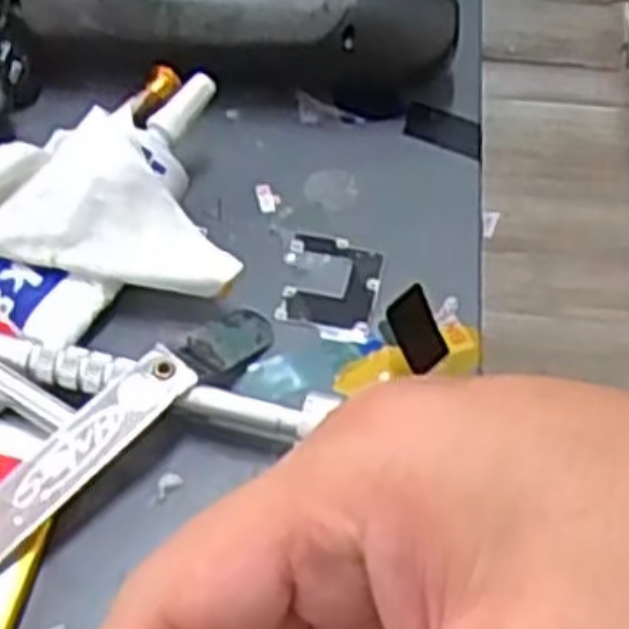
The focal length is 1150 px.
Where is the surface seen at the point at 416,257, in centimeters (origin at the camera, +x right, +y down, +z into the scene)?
(2.9, -1.6, 33.0)

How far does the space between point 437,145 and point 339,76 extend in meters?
0.039

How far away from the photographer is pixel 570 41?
167.0cm

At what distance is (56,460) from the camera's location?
27.2 centimetres

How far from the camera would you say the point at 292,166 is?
35.4cm

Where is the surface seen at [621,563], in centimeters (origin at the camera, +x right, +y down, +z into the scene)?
(4.9, 4.0, 18.6)

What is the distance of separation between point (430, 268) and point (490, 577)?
15.0cm

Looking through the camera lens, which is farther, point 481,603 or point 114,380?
point 114,380

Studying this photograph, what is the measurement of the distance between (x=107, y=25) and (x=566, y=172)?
1178 millimetres

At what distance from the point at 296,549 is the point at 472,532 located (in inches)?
1.19

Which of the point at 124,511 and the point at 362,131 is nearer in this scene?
the point at 124,511

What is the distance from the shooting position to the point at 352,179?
353 mm

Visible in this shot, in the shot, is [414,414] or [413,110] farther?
[413,110]

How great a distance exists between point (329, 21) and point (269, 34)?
0.063 feet

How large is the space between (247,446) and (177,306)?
4.7cm

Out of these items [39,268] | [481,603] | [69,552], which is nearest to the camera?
[481,603]

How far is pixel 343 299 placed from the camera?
32.2 cm

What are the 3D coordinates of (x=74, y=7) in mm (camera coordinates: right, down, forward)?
(-76, -97, 361)

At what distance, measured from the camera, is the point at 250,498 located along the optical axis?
0.204 meters

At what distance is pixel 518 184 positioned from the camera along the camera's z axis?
1.443m

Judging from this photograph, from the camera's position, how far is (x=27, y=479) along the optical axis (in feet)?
0.882

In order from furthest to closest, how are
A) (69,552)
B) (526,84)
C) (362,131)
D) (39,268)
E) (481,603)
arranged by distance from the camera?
(526,84), (362,131), (39,268), (69,552), (481,603)

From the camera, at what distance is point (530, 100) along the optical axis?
155.5 cm
